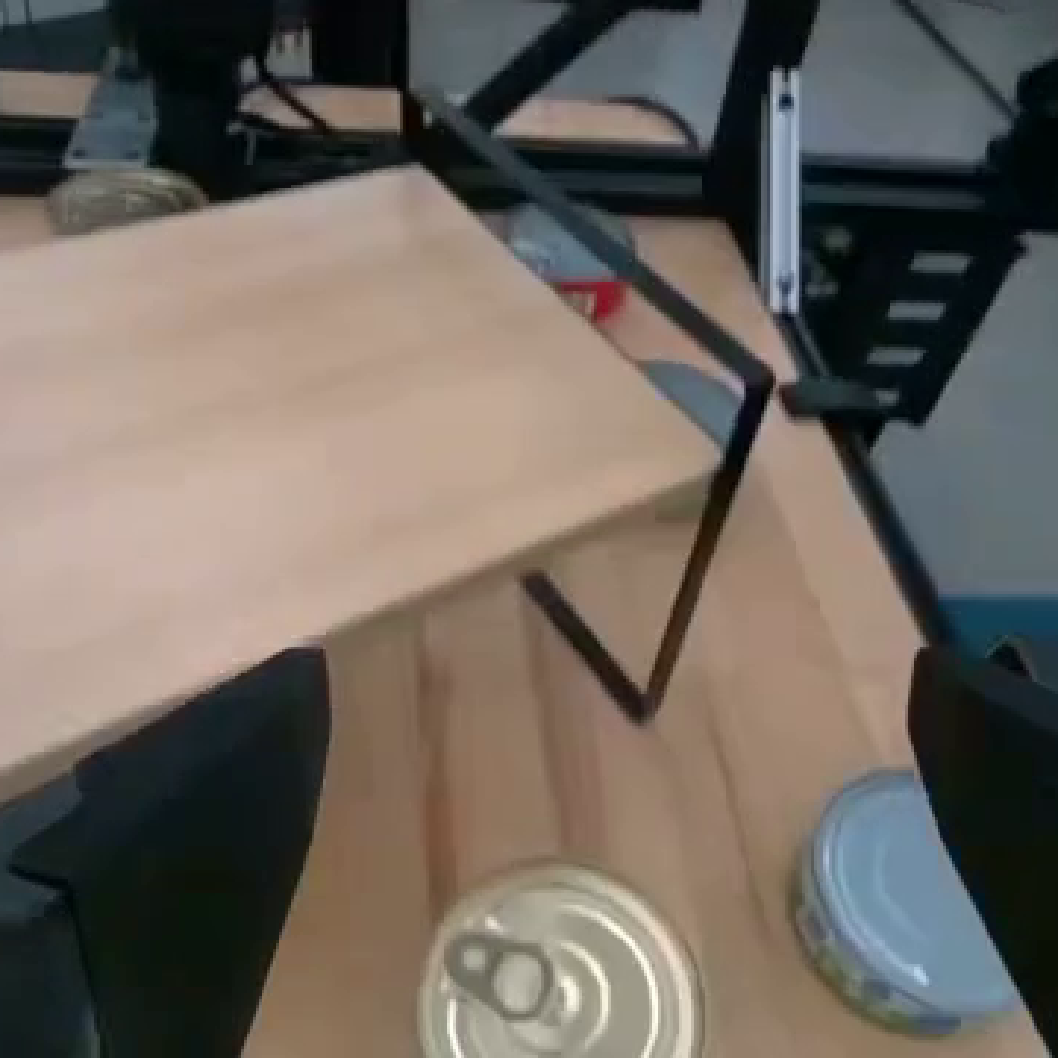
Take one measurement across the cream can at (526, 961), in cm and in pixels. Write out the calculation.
Real size ≈ 8.0 cm
Endpoints: (430, 961), (689, 961)
Size in pixels = 689 - 430 = 259 px
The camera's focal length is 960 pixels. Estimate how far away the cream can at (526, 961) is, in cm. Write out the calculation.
Depth = focal length × real size / size in pixels = 960 × 8.0 / 259 = 29.7 cm
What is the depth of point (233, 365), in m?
0.295
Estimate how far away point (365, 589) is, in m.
0.242
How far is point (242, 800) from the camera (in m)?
0.083
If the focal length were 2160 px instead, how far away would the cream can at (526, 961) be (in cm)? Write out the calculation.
Depth = focal length × real size / size in pixels = 2160 × 8.0 / 259 = 66.7 cm
